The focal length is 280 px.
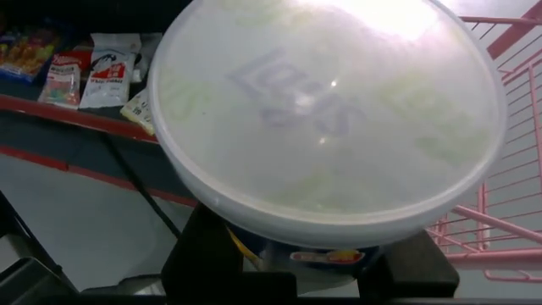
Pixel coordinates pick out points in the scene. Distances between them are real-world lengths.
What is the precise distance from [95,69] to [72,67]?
0.066m

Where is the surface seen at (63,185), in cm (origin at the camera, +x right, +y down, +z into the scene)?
(-87.4, 13.4, 117.1)

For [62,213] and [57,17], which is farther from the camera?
[62,213]

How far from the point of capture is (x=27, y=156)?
118.9 cm

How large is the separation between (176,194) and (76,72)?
49.9 centimetres

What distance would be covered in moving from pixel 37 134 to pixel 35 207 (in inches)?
12.41

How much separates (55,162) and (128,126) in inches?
27.89

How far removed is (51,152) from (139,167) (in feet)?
1.342

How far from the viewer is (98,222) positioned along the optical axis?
1094 mm

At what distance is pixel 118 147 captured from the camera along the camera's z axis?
113.4 centimetres

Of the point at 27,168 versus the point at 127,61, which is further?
the point at 27,168

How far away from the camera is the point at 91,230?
1.085 metres

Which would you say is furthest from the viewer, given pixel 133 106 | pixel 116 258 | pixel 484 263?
pixel 116 258

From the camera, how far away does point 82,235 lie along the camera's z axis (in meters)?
1.081

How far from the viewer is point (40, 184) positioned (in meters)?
1.183

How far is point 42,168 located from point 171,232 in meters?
0.683

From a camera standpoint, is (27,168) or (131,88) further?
(27,168)

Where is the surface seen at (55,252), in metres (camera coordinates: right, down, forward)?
(-0.825, 0.380, 1.067)

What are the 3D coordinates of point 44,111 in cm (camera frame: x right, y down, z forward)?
(-61.5, -11.5, 75.4)

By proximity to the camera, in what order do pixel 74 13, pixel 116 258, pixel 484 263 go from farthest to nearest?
1. pixel 116 258
2. pixel 74 13
3. pixel 484 263

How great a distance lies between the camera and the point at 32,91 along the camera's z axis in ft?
2.506

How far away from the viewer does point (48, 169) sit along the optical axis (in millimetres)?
1206

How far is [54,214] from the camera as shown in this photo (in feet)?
3.690
